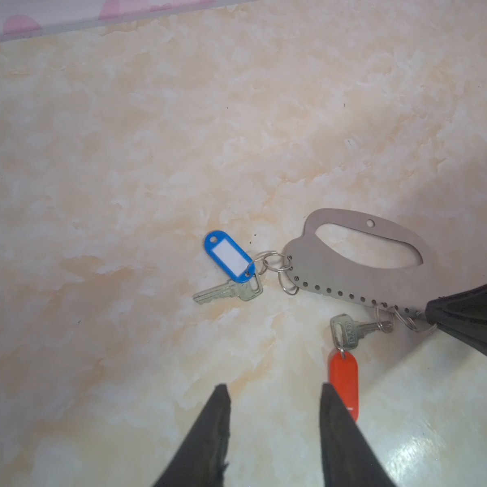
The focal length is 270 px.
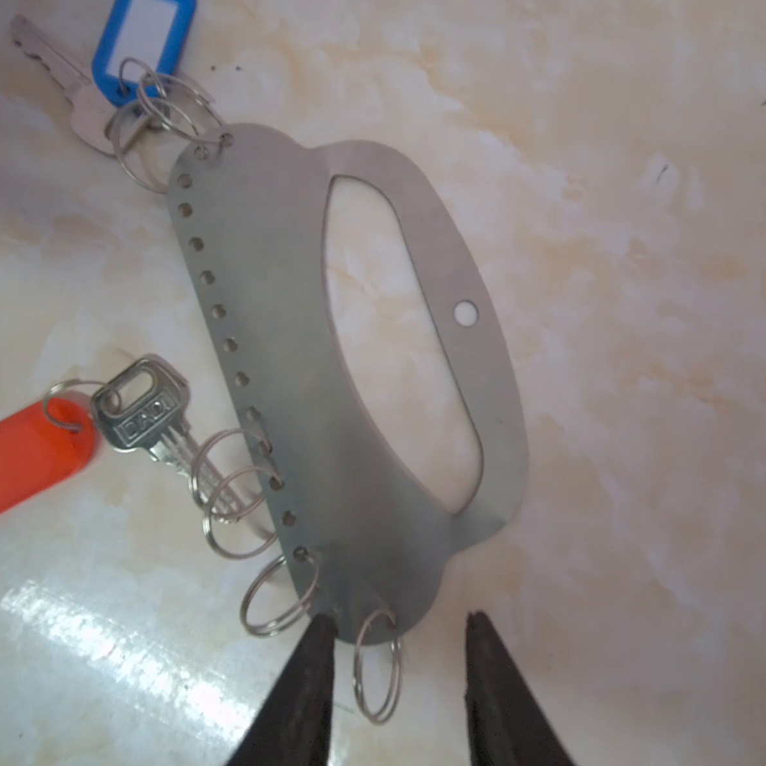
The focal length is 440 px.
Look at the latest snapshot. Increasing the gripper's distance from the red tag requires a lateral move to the right.
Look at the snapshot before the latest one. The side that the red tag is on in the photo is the right.
